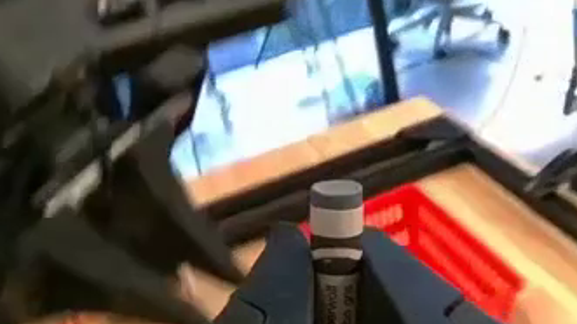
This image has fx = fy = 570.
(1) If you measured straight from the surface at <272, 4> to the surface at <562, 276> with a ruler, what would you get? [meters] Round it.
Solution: 0.63 meters
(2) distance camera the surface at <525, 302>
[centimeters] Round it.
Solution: 42 centimeters
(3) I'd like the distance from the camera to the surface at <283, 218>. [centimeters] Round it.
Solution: 58 centimeters
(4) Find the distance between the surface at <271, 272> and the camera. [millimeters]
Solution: 84 millimeters
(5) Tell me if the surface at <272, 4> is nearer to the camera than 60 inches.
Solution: yes
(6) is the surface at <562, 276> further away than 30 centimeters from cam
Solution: yes
